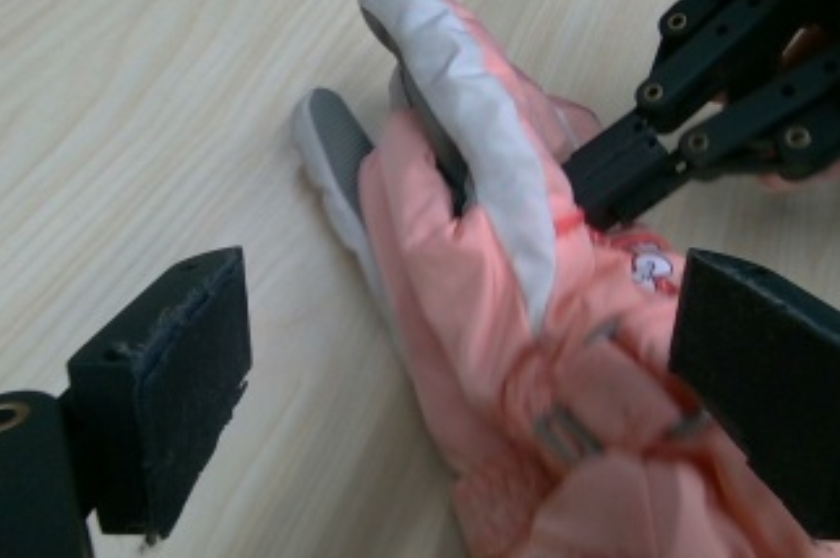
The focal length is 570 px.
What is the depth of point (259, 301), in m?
0.19
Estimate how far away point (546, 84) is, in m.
0.26
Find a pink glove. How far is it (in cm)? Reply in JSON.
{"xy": [528, 303], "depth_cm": 14.6}
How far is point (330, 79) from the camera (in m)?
0.24
